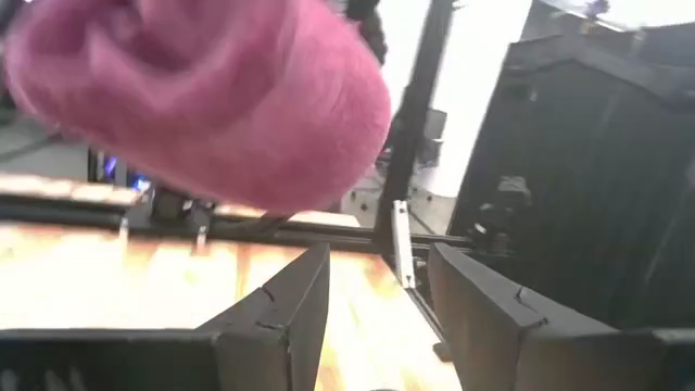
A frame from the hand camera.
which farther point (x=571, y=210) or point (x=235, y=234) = point (x=571, y=210)
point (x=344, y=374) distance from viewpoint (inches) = 13.8
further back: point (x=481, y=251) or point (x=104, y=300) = point (x=481, y=251)
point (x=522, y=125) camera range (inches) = 97.7
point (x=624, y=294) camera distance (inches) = 66.7
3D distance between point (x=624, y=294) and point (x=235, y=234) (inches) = 76.4
